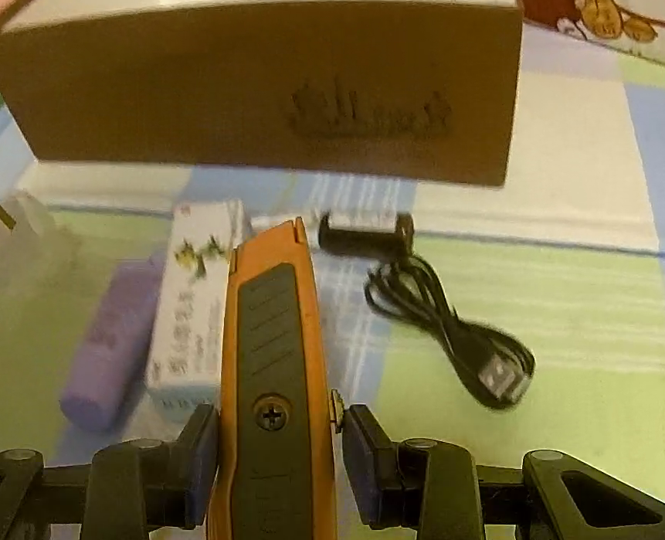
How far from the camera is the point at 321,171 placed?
35.5 centimetres

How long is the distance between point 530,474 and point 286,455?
6.2 centimetres

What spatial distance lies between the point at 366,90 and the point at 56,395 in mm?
229

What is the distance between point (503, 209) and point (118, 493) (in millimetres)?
287

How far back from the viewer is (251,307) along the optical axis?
0.157 m

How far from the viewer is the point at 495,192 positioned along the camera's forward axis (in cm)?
33.1

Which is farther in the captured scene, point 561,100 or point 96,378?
point 561,100

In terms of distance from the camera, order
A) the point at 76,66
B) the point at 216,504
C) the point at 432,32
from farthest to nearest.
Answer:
the point at 76,66
the point at 432,32
the point at 216,504

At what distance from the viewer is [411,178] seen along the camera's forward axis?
1.122 ft

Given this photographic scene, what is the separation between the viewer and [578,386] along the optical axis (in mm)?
248

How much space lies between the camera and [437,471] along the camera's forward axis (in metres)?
0.087

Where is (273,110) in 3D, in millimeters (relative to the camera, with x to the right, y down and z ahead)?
(-33, -91, 320)

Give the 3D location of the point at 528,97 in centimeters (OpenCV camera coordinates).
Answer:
(14.2, -12.3, 38.6)

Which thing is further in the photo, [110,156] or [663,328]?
[110,156]

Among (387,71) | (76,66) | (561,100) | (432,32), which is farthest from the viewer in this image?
(561,100)

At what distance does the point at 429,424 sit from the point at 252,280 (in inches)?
4.88

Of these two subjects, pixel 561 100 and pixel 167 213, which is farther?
pixel 561 100

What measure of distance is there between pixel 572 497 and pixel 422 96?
0.808 feet

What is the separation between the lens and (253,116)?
12.88 inches

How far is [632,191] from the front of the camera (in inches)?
12.66

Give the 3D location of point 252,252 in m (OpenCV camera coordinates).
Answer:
(-0.024, -0.005, 0.171)

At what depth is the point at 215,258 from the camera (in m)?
0.281

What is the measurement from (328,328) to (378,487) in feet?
0.617
